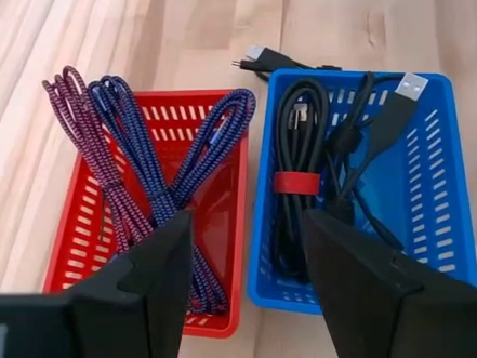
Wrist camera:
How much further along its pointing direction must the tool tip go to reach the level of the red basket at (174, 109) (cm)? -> 15.6 centimetres from the fingertips.
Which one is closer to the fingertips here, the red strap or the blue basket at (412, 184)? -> The red strap is the closer one.
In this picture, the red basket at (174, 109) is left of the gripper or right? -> Left, no doubt.
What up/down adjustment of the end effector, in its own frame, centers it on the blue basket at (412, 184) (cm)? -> It's 3.9 centimetres down in the gripper's frame.
